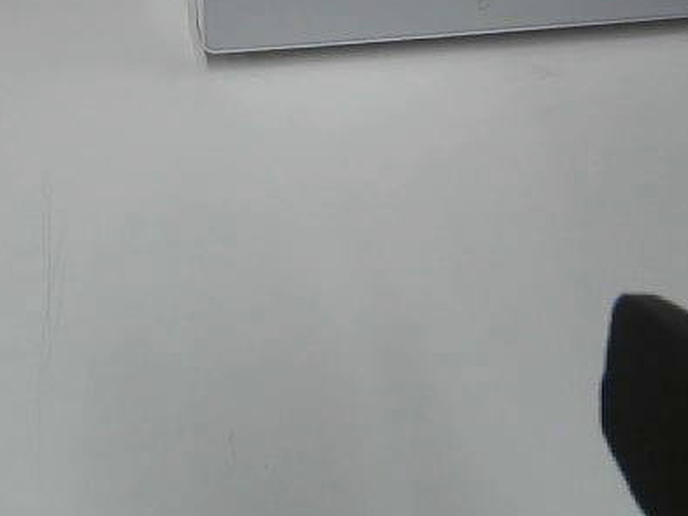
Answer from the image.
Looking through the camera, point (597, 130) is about 526mm away.
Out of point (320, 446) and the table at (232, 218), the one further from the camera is the table at (232, 218).
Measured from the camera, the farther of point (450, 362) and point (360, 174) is point (360, 174).
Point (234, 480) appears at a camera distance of 381mm.
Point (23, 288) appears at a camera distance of 426mm.
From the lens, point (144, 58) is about 532mm away.
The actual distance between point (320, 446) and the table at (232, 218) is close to 134mm.
